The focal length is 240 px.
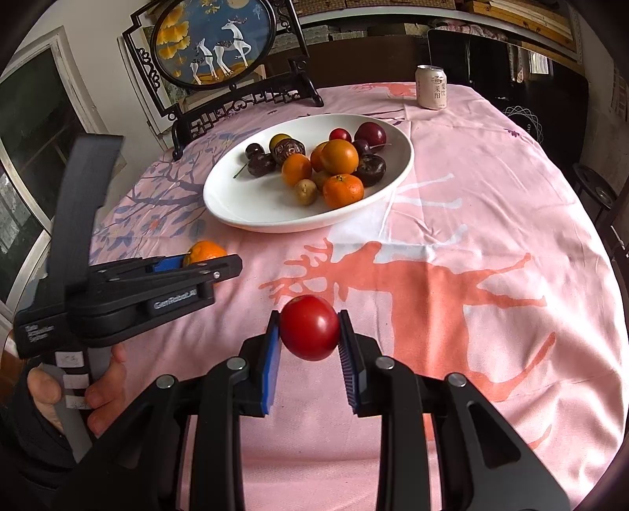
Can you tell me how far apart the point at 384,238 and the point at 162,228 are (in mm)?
302

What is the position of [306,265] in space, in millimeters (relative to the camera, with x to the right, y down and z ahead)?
(-5, 7, 209)

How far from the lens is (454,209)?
20.4 centimetres

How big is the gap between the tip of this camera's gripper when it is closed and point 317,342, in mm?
27

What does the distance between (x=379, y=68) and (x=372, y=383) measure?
4.094 ft

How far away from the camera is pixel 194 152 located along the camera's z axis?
0.490 m

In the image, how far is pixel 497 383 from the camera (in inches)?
4.20

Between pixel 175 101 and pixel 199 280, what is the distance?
1763 mm

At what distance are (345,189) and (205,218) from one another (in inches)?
7.46

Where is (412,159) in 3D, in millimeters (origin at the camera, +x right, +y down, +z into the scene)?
(103, -99, 216)

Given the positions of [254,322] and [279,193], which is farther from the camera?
[279,193]

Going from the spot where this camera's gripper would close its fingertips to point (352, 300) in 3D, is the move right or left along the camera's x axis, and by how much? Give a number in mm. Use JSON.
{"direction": "right", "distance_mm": 29}

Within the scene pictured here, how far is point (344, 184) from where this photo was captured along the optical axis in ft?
0.683

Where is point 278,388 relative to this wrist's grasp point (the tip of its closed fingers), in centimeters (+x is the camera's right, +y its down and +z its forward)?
(-2.4, 5.4, 1.8)

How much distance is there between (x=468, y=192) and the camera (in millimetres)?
213

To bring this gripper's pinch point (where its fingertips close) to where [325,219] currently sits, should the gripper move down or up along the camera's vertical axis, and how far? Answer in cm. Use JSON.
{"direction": "up", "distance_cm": 6.6}

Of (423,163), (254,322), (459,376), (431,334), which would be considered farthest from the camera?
(423,163)

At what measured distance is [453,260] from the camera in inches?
6.75

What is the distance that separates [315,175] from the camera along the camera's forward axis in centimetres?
24.3

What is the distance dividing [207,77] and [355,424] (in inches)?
26.81

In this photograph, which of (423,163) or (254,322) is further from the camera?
(423,163)

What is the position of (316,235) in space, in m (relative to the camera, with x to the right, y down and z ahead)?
(0.005, -0.020, 0.226)

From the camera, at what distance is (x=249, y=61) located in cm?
42.8

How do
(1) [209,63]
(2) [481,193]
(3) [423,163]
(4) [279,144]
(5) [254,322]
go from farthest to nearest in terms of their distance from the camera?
(1) [209,63]
(4) [279,144]
(3) [423,163]
(2) [481,193]
(5) [254,322]

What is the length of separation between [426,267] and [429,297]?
0.027 m

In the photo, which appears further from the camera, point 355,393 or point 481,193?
point 481,193

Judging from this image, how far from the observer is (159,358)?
177mm
